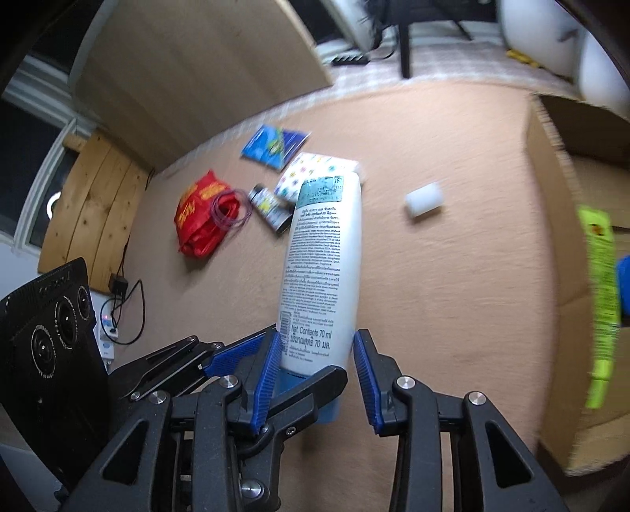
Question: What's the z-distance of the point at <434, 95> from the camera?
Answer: About 199 mm.

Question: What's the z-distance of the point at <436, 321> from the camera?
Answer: About 157 mm.

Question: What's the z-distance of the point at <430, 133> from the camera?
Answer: About 192 mm.

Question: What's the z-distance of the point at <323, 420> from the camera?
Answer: About 117 mm.

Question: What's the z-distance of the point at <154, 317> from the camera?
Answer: About 349 mm.

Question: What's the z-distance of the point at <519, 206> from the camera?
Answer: About 140 mm.

